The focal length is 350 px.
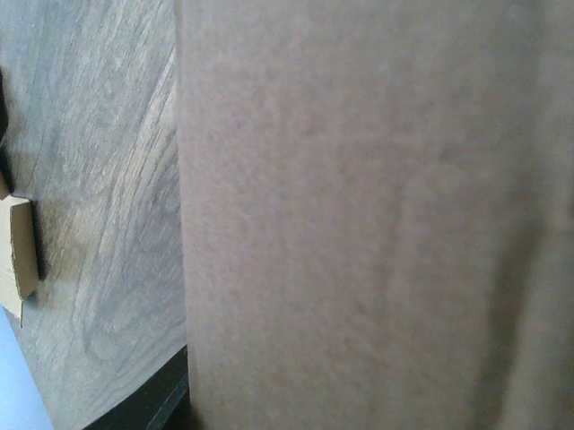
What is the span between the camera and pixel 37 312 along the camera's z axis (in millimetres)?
396

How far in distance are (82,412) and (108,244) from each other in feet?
0.746

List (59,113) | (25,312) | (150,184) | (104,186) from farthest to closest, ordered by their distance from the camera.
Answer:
(25,312), (59,113), (104,186), (150,184)

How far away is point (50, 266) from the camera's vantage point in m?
0.345

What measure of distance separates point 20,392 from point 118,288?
1.255 ft

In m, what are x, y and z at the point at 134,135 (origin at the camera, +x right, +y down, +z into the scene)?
(-0.096, -0.051, 0.215)

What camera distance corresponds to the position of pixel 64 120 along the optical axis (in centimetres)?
27.0

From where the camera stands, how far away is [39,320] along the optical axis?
0.398m

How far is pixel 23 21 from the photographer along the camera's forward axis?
0.918ft

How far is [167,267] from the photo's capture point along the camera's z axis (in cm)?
22.0

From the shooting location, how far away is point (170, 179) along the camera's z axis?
0.660ft

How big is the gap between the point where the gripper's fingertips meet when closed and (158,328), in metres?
0.177

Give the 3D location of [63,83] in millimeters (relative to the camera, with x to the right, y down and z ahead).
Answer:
(-170, -101, 260)

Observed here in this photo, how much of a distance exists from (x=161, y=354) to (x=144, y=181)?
4.77 inches

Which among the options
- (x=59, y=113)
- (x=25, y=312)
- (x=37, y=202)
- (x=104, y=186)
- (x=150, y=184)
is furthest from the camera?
(x=25, y=312)

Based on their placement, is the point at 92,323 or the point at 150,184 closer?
the point at 150,184

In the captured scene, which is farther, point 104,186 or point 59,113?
point 59,113

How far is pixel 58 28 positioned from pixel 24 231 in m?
0.192

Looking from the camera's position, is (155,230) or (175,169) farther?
(155,230)

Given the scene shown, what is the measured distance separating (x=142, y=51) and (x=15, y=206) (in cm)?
21.7

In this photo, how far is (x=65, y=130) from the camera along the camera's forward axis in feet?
0.892

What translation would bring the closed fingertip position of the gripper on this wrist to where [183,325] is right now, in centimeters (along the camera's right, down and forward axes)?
(-6.8, 3.3, 12.6)

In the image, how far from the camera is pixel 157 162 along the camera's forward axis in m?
0.206

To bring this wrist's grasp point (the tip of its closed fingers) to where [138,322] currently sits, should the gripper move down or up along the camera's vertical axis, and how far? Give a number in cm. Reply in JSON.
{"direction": "down", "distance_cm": 4.1}

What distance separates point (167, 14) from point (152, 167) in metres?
0.083

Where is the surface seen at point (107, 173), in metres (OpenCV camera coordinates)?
(-0.129, -0.031, 0.245)
